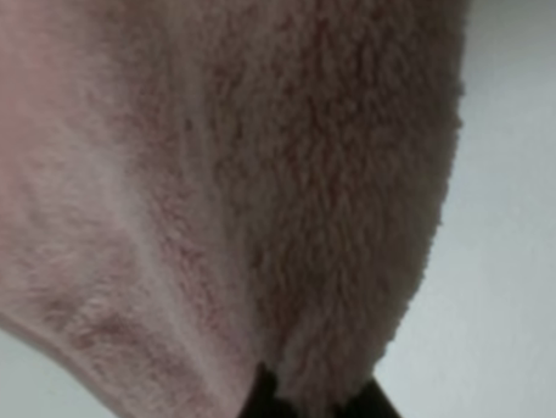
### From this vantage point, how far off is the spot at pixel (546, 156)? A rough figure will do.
21cm

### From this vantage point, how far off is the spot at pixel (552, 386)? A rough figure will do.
23cm

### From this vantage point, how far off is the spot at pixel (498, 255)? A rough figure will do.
22cm

